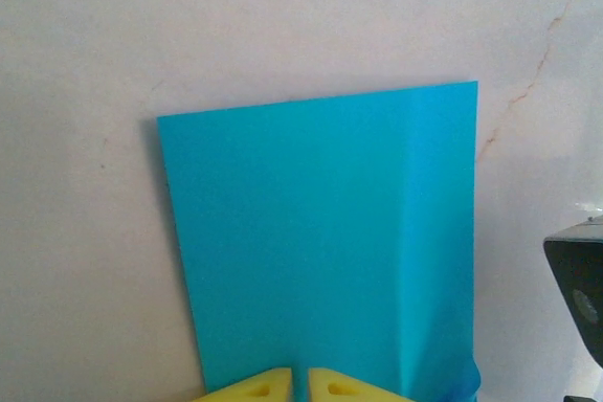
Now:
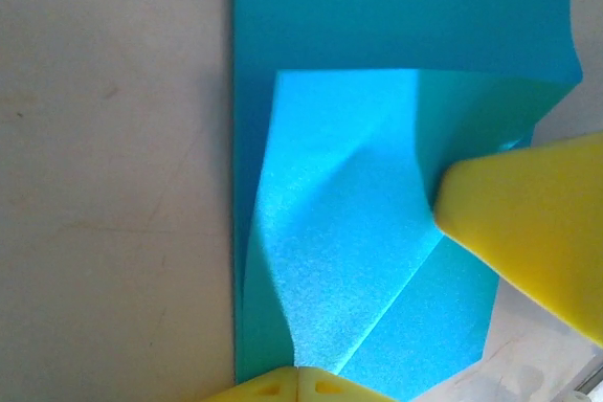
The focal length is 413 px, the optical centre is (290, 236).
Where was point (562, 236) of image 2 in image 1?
out of view
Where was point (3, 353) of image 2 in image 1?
out of view
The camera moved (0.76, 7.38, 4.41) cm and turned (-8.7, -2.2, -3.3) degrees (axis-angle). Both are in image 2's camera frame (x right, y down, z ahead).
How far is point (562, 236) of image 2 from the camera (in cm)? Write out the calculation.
In image 1: out of view, so can't triangulate
Depth ≈ 6.7 cm
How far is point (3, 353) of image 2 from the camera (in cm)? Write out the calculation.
In image 1: out of view, so can't triangulate
Depth ≈ 5.7 cm
